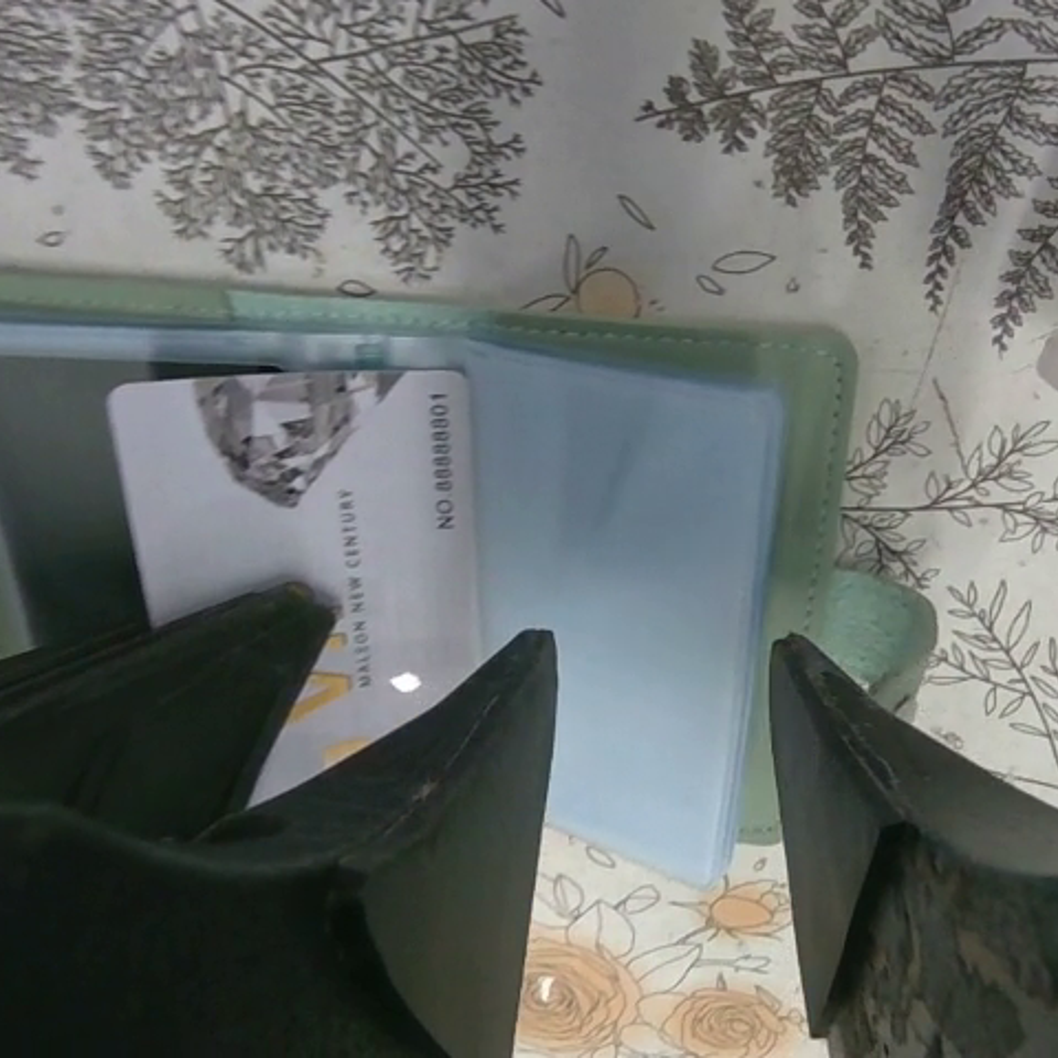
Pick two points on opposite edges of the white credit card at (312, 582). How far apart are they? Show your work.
Actual size: about 5.3 cm
Endpoints: (145, 596), (477, 570)
Size in pixels = sqrt((477 - 145)^2 + (596 - 570)^2) = 333 px
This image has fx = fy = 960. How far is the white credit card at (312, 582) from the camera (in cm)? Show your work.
Depth = focal length * actual size / size in pixels = 960 * 5.3 / 333 = 15.3 cm
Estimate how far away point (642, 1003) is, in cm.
22.2
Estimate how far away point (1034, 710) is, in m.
0.179
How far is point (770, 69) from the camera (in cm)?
13.5
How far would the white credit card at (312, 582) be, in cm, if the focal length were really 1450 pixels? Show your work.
Depth = focal length * actual size / size in pixels = 1450 * 5.3 / 333 = 23.1 cm
